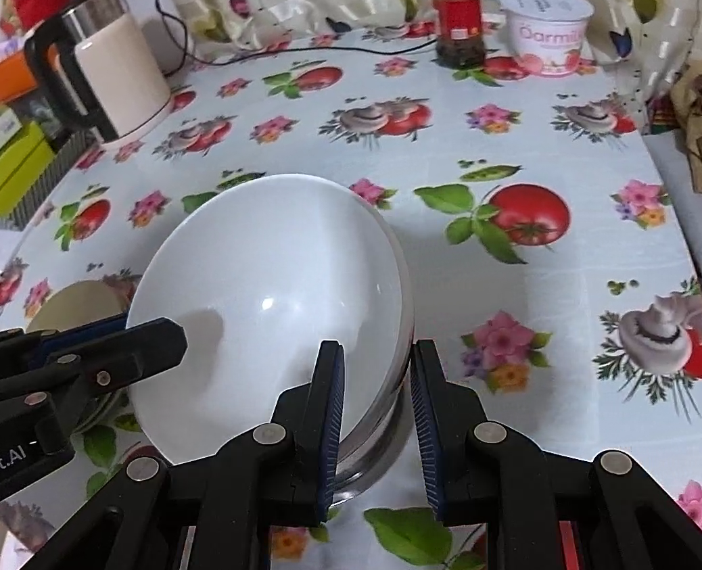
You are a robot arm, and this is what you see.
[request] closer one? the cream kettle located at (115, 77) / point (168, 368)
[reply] Going with point (168, 368).
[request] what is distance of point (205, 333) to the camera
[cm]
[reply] Somewhere near 17.2 centimeters.
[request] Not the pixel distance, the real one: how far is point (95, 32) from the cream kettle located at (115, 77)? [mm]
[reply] Around 78 millimeters, point to point.
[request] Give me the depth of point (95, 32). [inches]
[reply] That's 16.5 inches.
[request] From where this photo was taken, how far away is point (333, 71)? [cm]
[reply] I'd estimate 51.1 centimeters.
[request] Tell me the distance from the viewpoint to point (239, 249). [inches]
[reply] Roughly 6.7 inches from the viewpoint.
